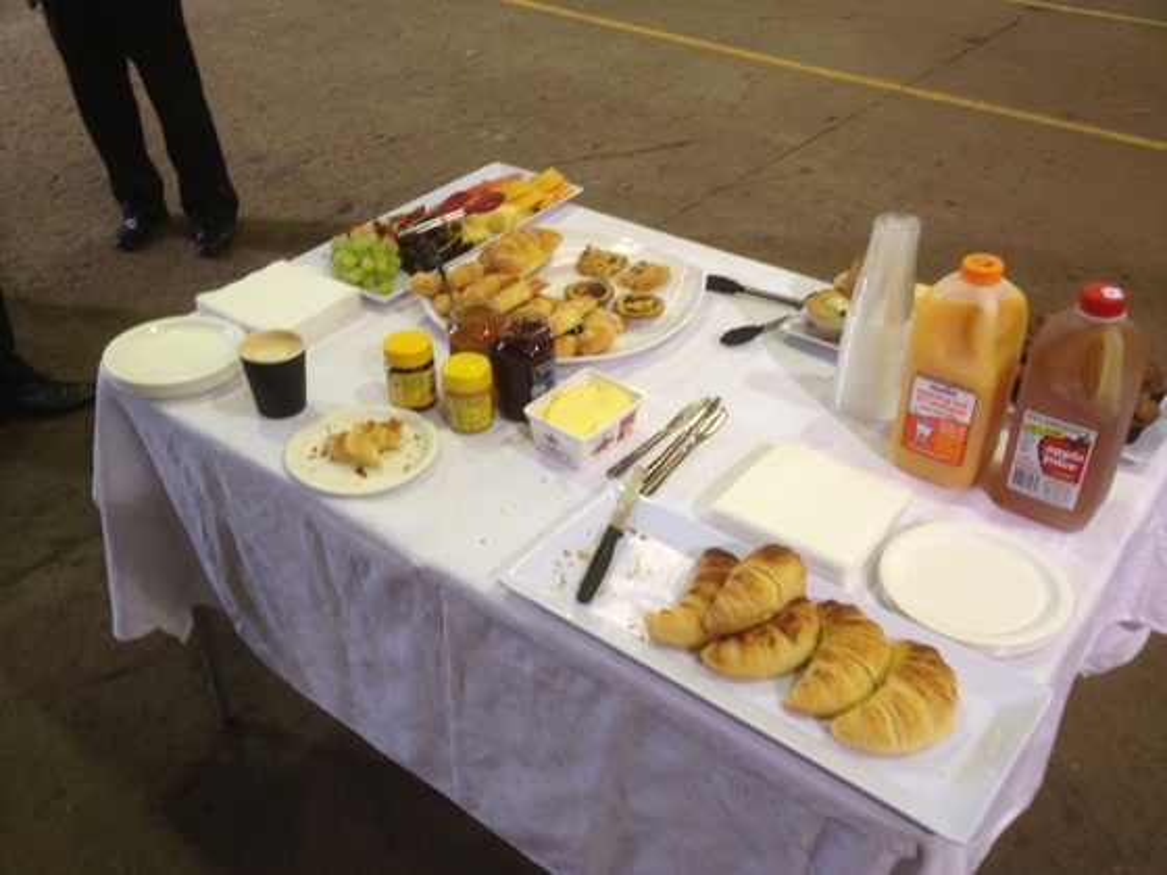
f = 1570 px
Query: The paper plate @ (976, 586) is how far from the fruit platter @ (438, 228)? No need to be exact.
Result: around 0.9 meters
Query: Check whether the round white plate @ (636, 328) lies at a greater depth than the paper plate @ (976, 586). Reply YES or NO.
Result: YES
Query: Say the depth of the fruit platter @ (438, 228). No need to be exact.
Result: around 2.0 meters
